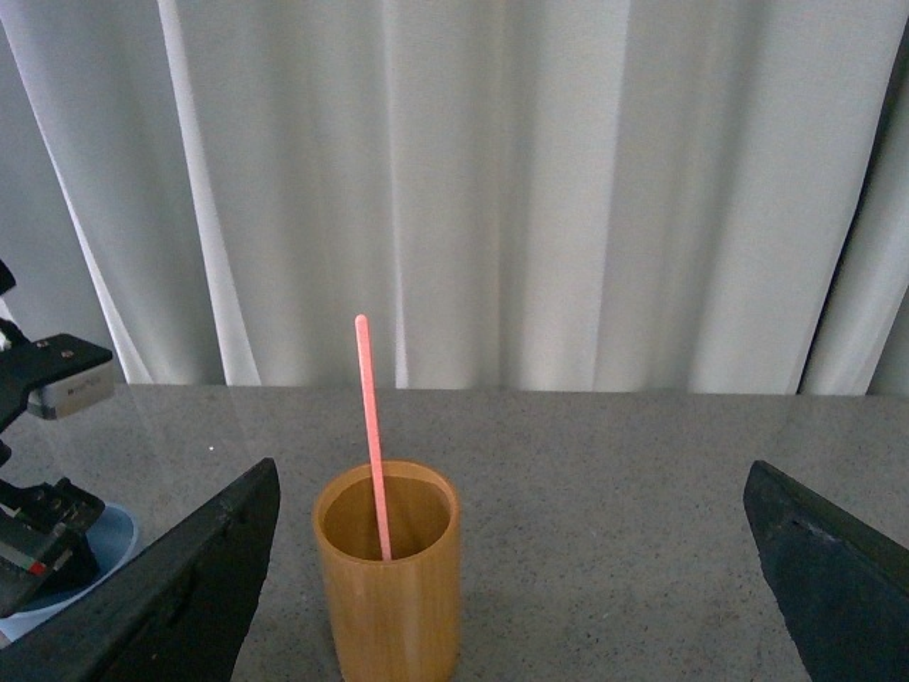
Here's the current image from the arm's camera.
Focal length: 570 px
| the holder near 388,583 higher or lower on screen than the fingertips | lower |
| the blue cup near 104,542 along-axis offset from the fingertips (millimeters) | 161 |
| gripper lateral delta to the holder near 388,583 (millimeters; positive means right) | -42 |
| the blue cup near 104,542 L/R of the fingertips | left |
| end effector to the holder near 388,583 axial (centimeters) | 11 |
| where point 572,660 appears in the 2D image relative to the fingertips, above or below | below |
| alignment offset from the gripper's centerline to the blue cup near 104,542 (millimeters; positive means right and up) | [-223, -205] |
